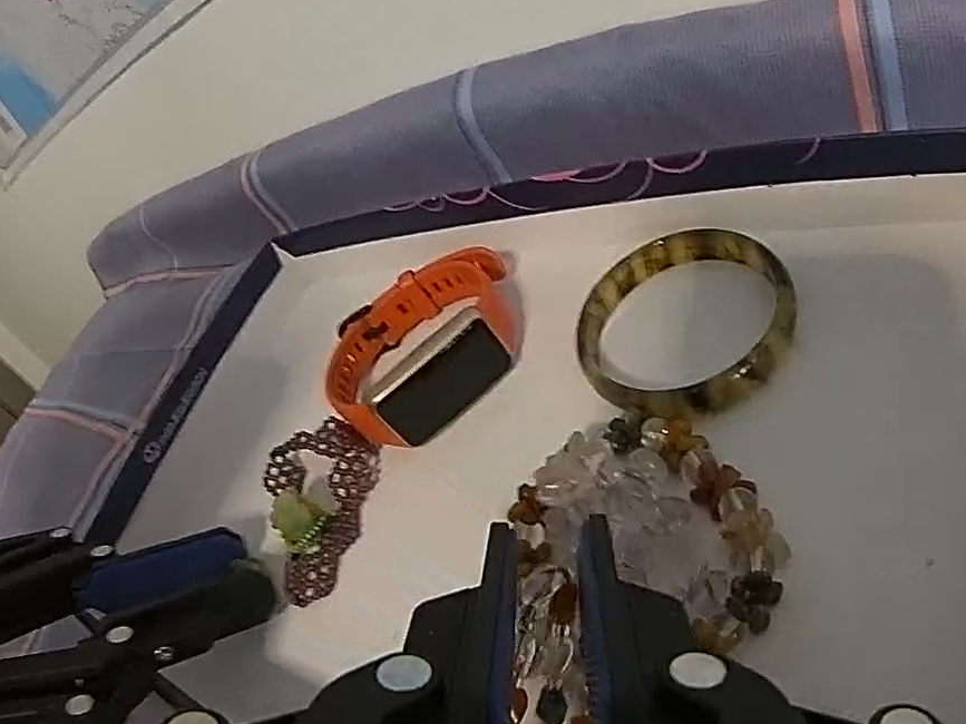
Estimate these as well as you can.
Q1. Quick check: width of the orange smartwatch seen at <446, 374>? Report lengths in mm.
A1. 62

